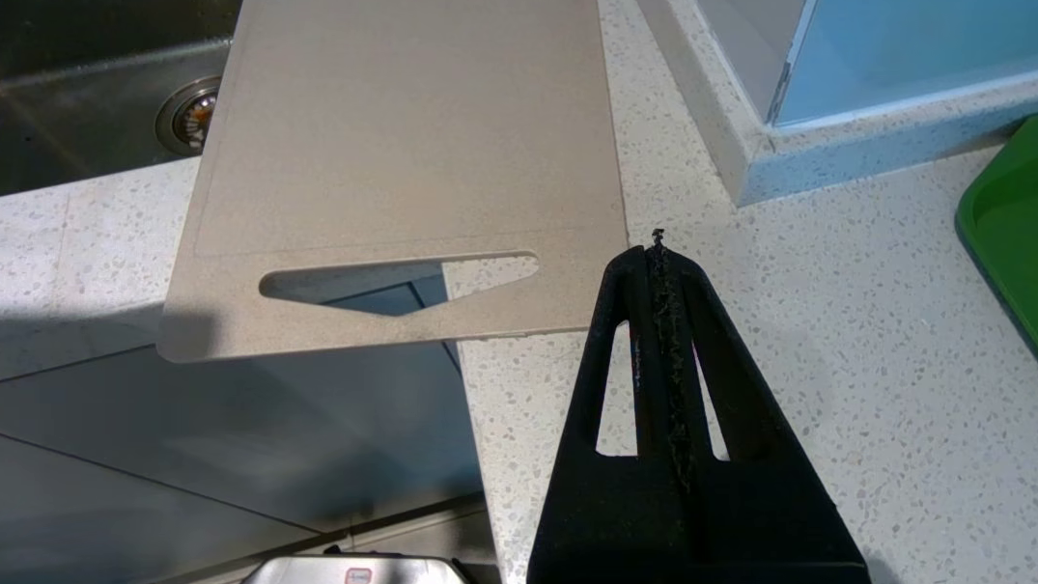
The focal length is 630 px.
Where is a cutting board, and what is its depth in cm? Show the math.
Position in the image: (412, 146)
Edges: (204, 152), (611, 119)
Size in pixels = sqrt((611 - 204)^2 + (152 - 119)^2) = 408 px
Physical size: about 24.5 cm
Depth = focal length * physical size / size in pixels = 630 * 24.5 / 408 = 37.8 cm
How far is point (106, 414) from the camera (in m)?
0.424
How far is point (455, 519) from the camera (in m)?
1.036
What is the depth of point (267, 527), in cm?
81.1
